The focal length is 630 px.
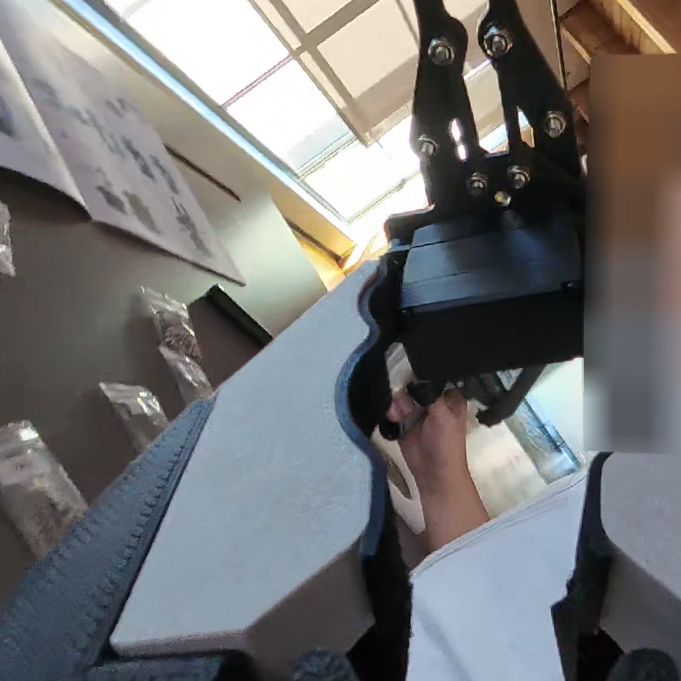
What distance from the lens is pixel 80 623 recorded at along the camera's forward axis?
0.243 feet

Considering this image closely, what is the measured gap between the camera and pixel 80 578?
7.9 cm

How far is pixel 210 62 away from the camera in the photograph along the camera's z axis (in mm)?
4762

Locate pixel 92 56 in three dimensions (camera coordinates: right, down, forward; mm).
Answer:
(-251, -315, 783)

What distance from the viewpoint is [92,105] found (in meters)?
0.679

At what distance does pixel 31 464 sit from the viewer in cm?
32.3

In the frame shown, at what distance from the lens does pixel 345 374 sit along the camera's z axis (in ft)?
0.330

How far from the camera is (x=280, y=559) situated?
0.075 m

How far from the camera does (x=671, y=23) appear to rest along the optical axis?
3742 mm

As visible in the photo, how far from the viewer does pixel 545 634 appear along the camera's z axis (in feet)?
1.037
